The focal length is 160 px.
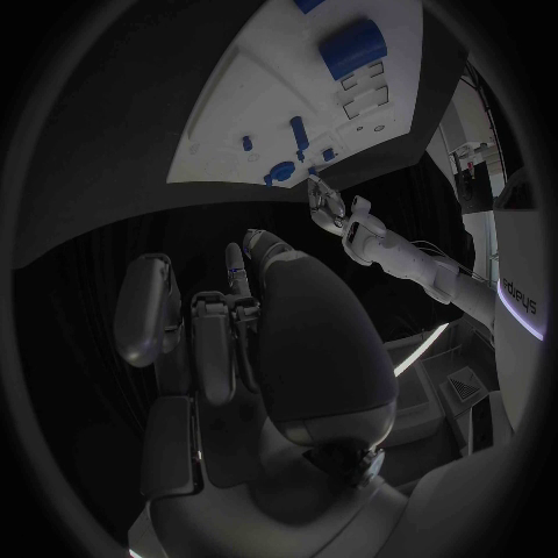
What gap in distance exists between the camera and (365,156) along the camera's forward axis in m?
0.362

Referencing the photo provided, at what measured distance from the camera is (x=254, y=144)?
204 mm

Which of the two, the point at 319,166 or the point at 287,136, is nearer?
the point at 287,136

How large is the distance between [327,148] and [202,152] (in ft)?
0.819

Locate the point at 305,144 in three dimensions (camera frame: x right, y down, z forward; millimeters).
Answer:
(40, -142, 175)

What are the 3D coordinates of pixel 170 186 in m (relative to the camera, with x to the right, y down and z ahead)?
(-0.196, -0.138, 0.233)

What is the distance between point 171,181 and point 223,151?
10.4 centimetres

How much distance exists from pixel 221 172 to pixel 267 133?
121 mm

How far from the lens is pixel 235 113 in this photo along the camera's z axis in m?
0.132

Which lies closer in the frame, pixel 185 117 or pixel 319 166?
pixel 185 117

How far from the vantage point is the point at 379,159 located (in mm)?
396

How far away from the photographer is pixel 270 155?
0.255 m

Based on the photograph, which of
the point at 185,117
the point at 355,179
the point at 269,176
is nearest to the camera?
the point at 185,117

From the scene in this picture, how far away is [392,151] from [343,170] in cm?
17.2

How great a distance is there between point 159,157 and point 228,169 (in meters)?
0.130

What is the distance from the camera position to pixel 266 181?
353mm

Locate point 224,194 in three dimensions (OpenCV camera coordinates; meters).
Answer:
(-0.129, -0.173, 0.368)

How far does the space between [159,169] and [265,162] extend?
19.6 centimetres

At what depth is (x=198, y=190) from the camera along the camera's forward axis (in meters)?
0.294

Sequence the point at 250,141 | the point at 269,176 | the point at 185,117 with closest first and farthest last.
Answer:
the point at 185,117 < the point at 250,141 < the point at 269,176

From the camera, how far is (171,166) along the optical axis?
7.30 inches

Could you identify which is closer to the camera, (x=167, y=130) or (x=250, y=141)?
(x=167, y=130)

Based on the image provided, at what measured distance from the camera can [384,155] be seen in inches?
14.32
